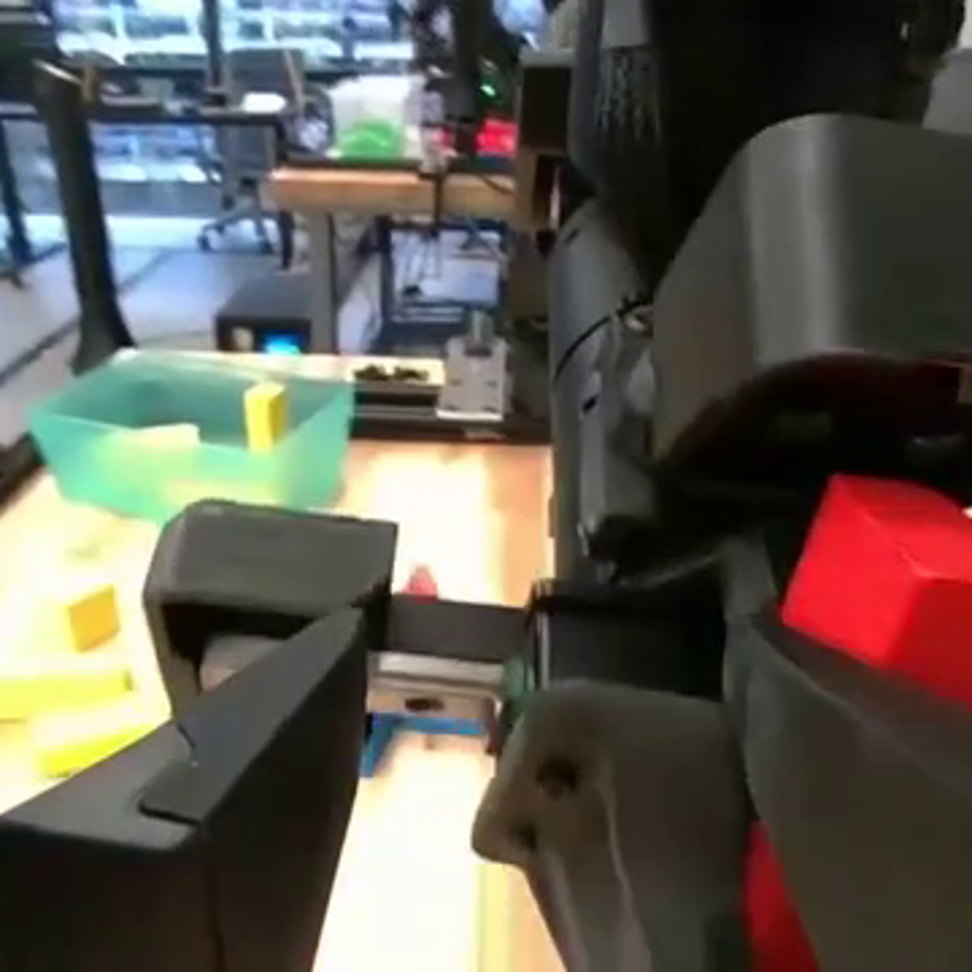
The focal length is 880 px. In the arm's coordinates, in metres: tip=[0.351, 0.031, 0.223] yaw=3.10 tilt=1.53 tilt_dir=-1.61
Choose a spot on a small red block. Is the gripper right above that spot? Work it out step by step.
Small red block: pixel (911, 592)
Spot straight below the gripper: (546, 724)
Gap right in the image ≈ 0.035 m
Gap up in the image ≈ -0.017 m (as if seen from straight overhead; perspective puts the point's pixel above the landing spot)
Image right, in the arm's axes = (cos(yaw), sin(yaw)) = (cos(3.10), sin(3.10)) = (-0.999, 0.042)
Image up, in the arm's axes = (-sin(yaw), cos(yaw)) = (-0.042, -0.999)
Move = gap right · image right + gap up · image up = 0.035 · (-0.999, 0.042) + (-0.017) · (-0.042, -0.999) = (-0.034, 0.018) m
New position = tip + move = (0.351, 0.031) + (-0.034, 0.018) = (0.317, 0.049) m
Distance to move = √((-0.034)² + 0.018²) = 0.038 m
Lined up (within 0.02 m)? 0.038 ≥ 0.02, so no
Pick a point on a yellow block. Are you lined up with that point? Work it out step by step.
Yellow block: pixel (41, 684)
Spot straight below the gripper: (546, 724)
Gap right in the image ≈ -0.206 m
Gap up in the image ≈ 0.233 m
Image right, in the arm's axes = (cos(yaw), sin(yaw)) = (cos(3.10), sin(3.10)) = (-0.999, 0.042)
Image up, in the arm's axes = (-sin(yaw), cos(yaw)) = (-0.042, -0.999)
Move = gap right · image right + gap up · image up = -0.206 · (-0.999, 0.042) + 0.233 · (-0.042, -0.999) = (0.196, -0.241) m
New position = tip + move = (0.351, 0.031) + (0.196, -0.241) = (0.547, -0.210) m
Distance to move = √(0.196² + (-0.241)²) = 0.311 m
Lined up (within 0.02 m)? 0.311 ≥ 0.02, so no
